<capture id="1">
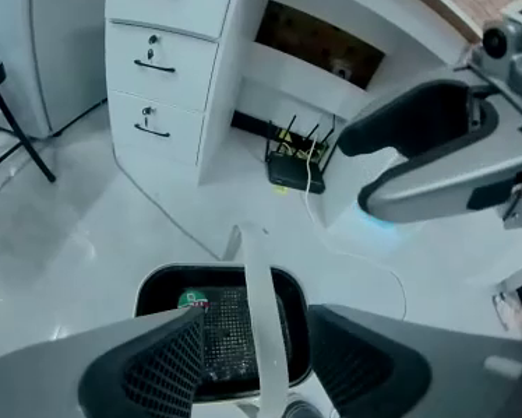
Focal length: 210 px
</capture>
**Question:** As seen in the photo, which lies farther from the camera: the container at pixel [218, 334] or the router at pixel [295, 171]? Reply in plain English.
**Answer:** Of the container at pixel [218, 334] and the router at pixel [295, 171], the one with the larger depth is the router.

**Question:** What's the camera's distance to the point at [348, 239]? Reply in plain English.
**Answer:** The distance between the lens and the point at [348, 239] is 79.9 cm.

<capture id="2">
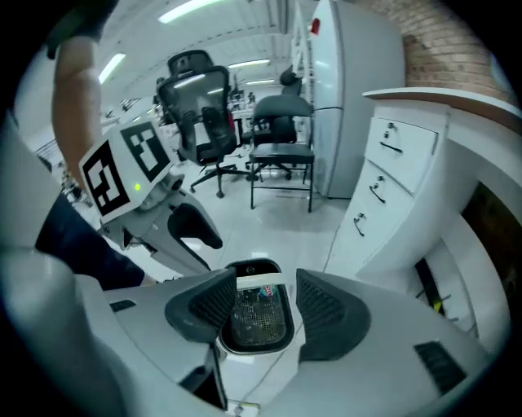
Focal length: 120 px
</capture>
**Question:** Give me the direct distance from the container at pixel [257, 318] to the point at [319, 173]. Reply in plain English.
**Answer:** Going straight from the container at pixel [257, 318] to the point at [319, 173] covers 101.3 cm.

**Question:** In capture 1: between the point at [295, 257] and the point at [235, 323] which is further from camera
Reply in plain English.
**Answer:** Comparing the point at [235, 323] and the point at [295, 257], the more distant object is the point at [295, 257].

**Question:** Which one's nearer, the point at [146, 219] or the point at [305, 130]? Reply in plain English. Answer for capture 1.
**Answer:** For the point at [146, 219] versus the point at [305, 130], closer to the camera is the point at [146, 219].

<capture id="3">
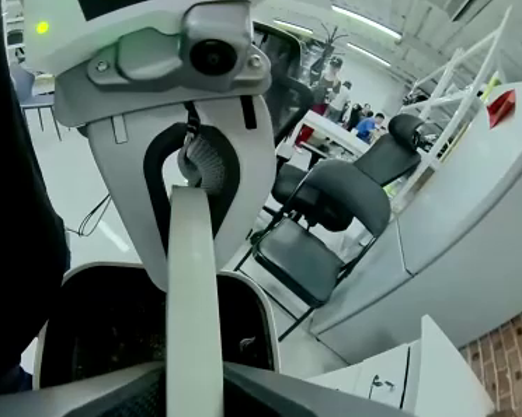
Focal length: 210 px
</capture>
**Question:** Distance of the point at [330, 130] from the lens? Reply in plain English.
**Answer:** The z-distance from the camera to the point at [330, 130] is 193.6 cm.

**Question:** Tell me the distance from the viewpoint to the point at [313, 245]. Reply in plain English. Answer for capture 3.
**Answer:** Relative to the camera, the point at [313, 245] sits at a depth of 109.0 cm.

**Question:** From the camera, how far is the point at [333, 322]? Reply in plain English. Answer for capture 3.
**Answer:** Measured from the camera, the point at [333, 322] is 103.1 cm away.

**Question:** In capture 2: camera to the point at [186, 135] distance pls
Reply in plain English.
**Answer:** Looking through the camera, the point at [186, 135] is about 80.2 cm away.

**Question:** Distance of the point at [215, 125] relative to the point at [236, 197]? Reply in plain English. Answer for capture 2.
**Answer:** distance from the point at [236, 197] to the point at [215, 125] is roughly 63.3 cm

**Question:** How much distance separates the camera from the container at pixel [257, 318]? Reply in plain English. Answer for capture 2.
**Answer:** The z-distance from the camera to the container at pixel [257, 318] is 30.5 cm.

